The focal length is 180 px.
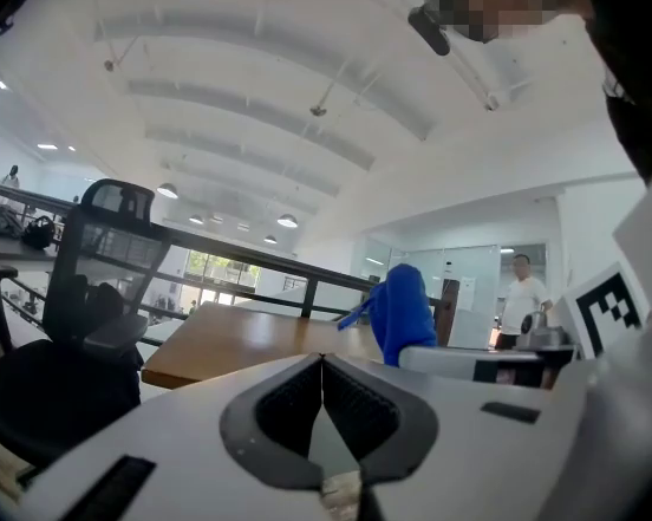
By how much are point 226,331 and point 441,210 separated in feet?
8.298

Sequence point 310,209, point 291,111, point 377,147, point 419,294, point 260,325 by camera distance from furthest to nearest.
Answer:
1. point 310,209
2. point 377,147
3. point 291,111
4. point 260,325
5. point 419,294

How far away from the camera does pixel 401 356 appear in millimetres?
128

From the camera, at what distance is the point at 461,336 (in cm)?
283.6

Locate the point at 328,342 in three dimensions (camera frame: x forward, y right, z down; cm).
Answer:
(58.2, 1.2, 28.2)

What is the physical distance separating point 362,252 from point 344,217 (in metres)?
0.914

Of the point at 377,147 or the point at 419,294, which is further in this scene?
the point at 377,147

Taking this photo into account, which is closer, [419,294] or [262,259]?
[419,294]

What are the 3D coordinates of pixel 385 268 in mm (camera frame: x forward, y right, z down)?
(4611, 1580, 212)

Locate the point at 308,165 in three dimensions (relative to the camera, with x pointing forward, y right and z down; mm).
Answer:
(3900, -383, -2214)

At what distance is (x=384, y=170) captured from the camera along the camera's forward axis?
3181 millimetres

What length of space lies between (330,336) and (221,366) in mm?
460

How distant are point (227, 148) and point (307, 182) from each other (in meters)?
2.125

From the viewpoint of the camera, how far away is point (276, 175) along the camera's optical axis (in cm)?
417.5

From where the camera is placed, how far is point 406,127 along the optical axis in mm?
2242

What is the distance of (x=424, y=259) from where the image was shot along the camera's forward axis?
13.472 ft

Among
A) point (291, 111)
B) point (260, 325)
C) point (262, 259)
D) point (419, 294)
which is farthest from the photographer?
point (291, 111)

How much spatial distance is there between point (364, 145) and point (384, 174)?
2.199ft

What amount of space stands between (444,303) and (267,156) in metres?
4.397

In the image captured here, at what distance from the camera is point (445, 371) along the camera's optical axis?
0.320 feet

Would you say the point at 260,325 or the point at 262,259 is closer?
the point at 260,325

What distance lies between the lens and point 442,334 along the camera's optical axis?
5.284 feet

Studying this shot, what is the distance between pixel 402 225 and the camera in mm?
2907
